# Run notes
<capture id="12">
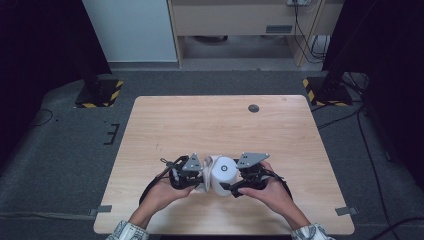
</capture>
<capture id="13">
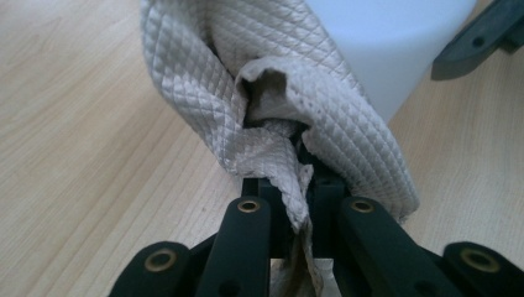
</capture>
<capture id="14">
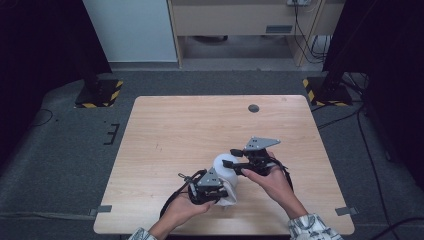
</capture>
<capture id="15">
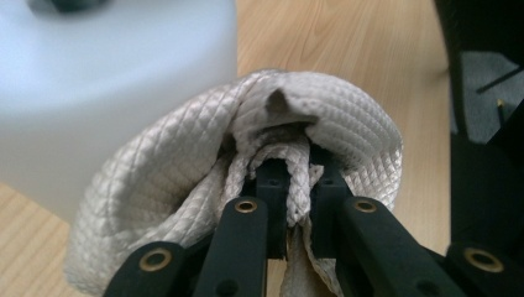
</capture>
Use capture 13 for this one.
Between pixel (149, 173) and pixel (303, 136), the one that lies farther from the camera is pixel (149, 173).
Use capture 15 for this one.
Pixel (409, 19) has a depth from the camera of 31 cm.
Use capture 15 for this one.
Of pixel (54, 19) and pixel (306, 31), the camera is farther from pixel (306, 31).
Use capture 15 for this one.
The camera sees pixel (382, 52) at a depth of 27 cm.
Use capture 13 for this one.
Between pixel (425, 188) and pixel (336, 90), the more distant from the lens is pixel (425, 188).
